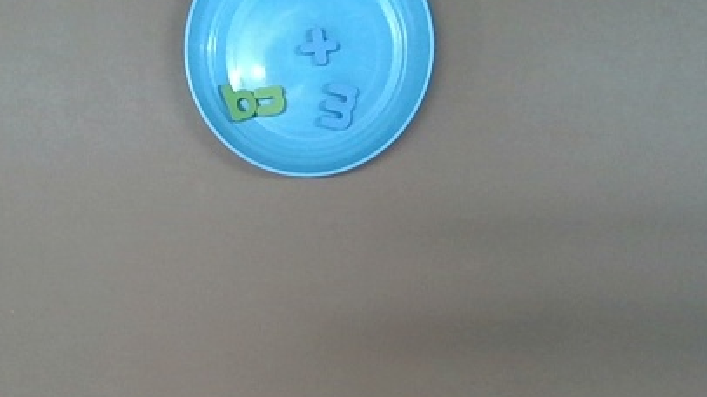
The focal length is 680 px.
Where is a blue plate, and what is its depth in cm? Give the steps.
Position in the image: (309, 40)
Edge pixels: (185, 46), (432, 46)
Span in pixels = 432 - 185 = 247 px
Physical span: about 19.8 cm
Depth = focal length * physical span / span in pixels = 680 * 19.8 / 247 = 54.5 cm
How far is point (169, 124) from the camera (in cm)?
57.6
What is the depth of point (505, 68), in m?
0.558
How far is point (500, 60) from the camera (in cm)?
55.7
